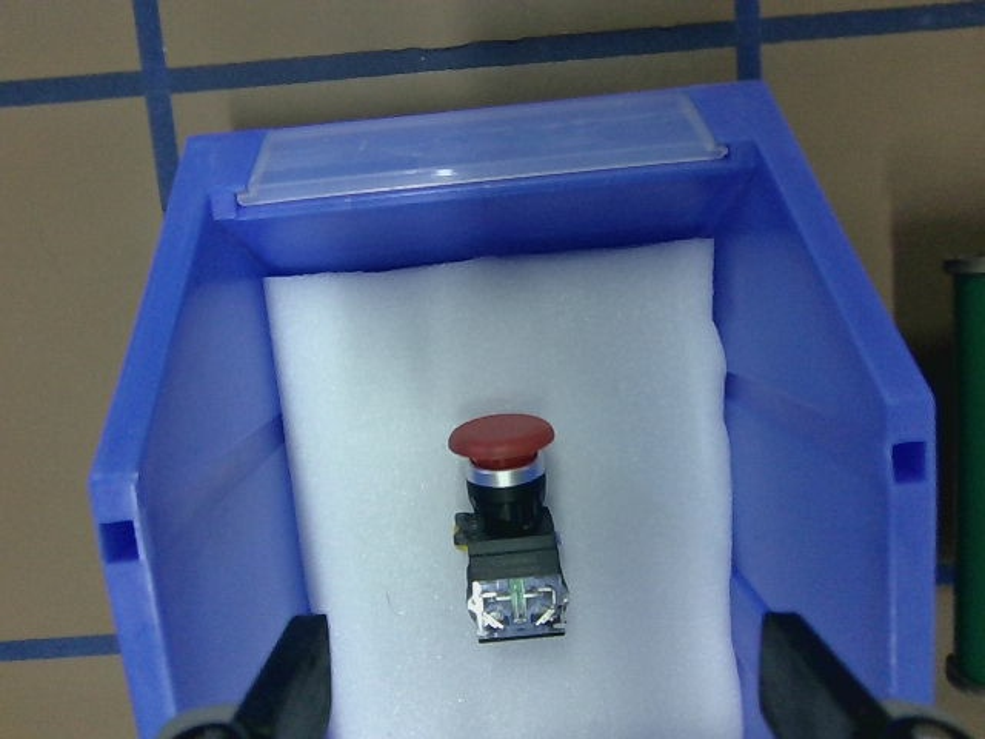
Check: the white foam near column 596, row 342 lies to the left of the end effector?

no

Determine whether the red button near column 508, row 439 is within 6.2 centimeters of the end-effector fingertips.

no

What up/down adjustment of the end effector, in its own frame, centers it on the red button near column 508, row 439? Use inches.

up: 0.9 inches

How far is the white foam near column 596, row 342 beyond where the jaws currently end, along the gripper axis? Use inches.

4.8 inches

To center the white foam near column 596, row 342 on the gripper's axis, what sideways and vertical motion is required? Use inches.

right: 1.0 inches, then up: 2.2 inches

